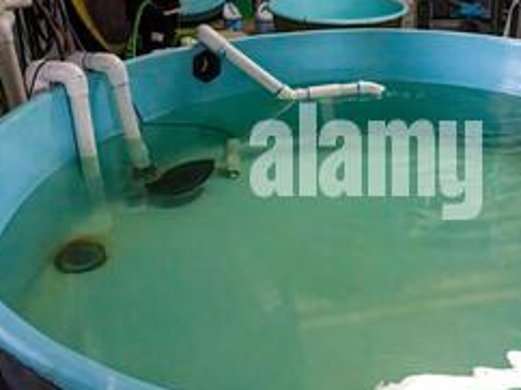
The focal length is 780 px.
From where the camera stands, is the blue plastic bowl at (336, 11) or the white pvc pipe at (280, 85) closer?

The white pvc pipe

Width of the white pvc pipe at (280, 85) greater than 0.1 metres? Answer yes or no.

No

